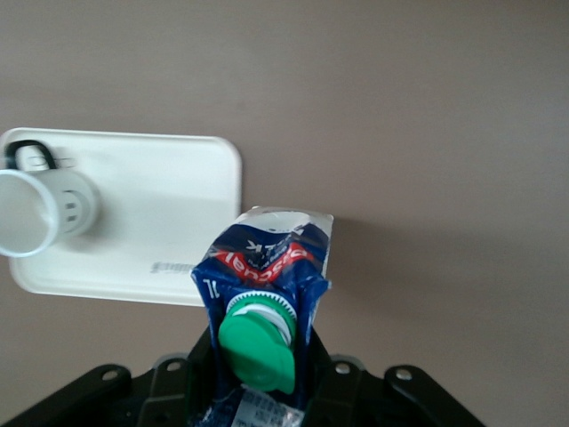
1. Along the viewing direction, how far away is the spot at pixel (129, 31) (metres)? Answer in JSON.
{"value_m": 0.407}
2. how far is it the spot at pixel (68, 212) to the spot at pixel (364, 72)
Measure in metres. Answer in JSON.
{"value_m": 0.378}
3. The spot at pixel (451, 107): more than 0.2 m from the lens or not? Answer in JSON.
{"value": true}
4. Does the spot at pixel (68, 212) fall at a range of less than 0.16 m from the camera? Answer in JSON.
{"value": false}
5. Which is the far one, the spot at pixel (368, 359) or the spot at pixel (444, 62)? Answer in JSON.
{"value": "spot at pixel (368, 359)"}
